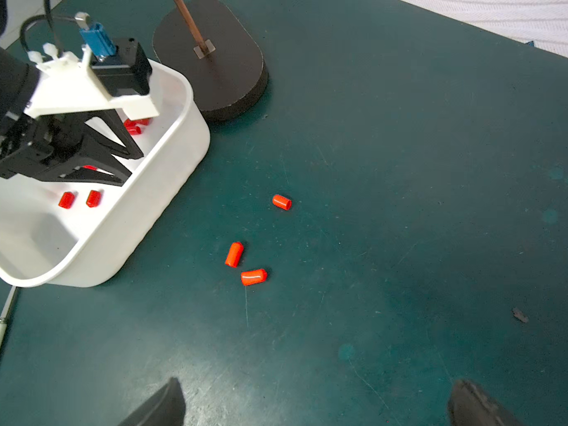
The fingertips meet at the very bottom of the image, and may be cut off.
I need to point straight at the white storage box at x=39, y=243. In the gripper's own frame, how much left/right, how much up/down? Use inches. 12.6 inches left, 2.3 inches down
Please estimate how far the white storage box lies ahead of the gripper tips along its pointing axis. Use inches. 8.8 inches
